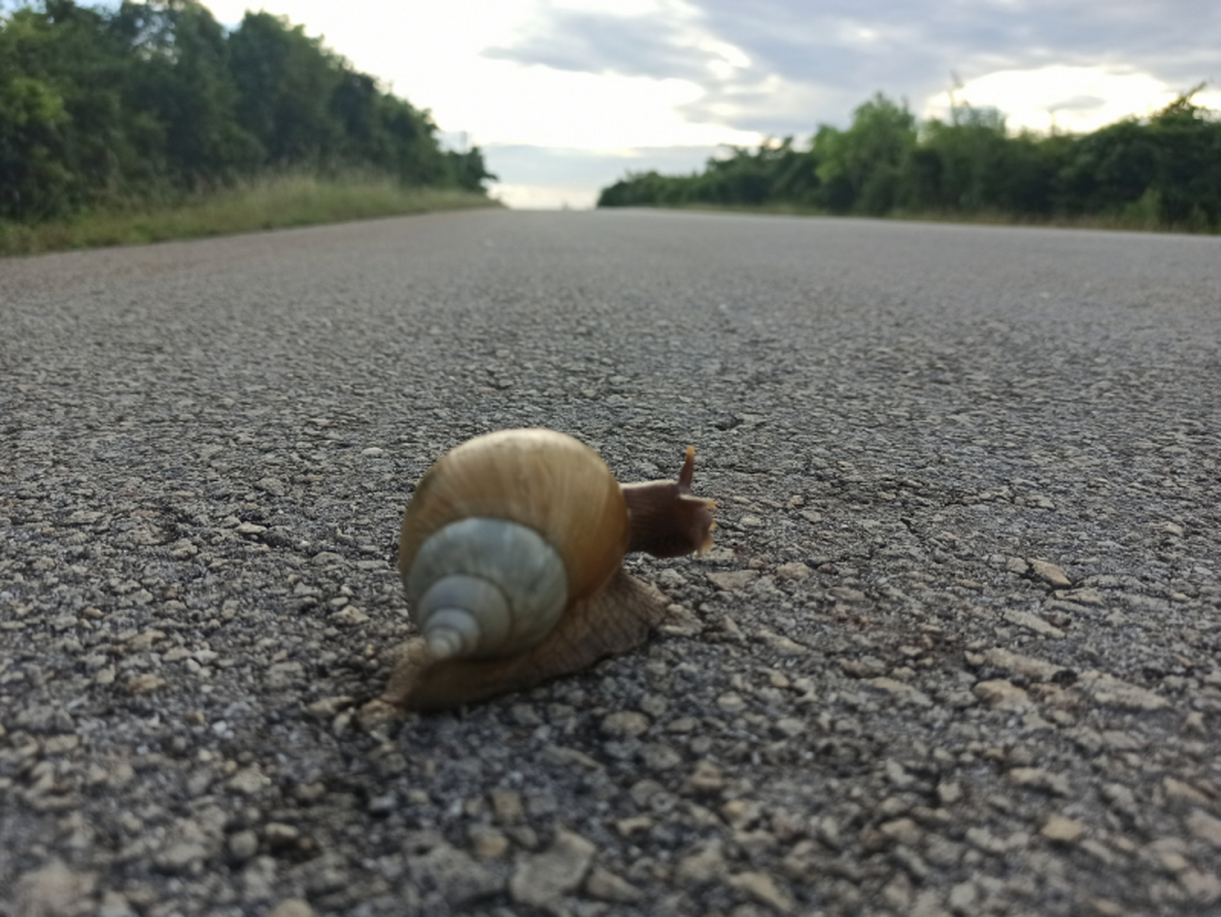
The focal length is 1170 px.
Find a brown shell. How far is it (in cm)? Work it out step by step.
Pixel: (527, 500)
Endpoints: (421, 479), (628, 521)
Size in pixels = sqrt((628 - 421)^2 + (521 - 479)^2) = 211 px
True size ≈ 5.0 cm
Distance from the camera = focal length * true size / size in pixels = 1170 * 5.0 / 211 = 27.7 cm
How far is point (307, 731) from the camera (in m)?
0.26
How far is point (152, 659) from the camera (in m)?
0.29
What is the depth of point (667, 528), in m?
0.32
